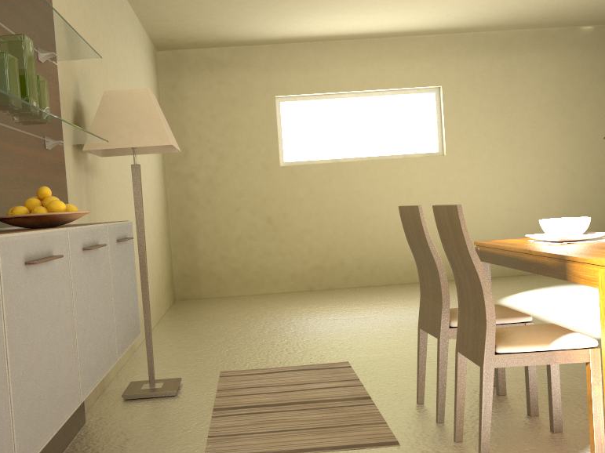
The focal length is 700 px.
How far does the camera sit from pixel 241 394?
155 inches

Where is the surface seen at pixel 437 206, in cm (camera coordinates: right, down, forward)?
(56, -8, 290)

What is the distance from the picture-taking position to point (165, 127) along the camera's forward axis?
12.8 feet

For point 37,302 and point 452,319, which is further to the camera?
point 452,319

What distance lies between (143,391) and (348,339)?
184 centimetres

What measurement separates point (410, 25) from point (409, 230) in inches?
200

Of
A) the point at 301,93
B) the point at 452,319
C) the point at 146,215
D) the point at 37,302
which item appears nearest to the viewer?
the point at 37,302

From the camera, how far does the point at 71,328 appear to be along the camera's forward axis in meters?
2.15

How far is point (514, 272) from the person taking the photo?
864cm

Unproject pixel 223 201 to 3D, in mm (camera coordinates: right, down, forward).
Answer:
(-955, -306, 8346)

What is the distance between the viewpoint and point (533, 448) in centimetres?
286

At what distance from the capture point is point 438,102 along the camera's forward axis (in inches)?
339

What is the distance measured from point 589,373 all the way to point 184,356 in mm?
3122

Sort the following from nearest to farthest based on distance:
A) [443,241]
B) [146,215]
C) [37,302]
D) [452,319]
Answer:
[37,302]
[443,241]
[452,319]
[146,215]

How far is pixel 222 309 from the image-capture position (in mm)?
7398

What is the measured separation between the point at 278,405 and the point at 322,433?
538 mm

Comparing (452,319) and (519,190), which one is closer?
(452,319)

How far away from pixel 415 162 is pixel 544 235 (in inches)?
199

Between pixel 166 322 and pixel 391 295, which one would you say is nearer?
pixel 166 322

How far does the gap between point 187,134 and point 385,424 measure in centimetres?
570

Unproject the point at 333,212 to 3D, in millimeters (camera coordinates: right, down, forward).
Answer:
(378, -166, 8451)

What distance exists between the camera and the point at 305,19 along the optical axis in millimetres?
7352

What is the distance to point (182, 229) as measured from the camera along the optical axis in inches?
327
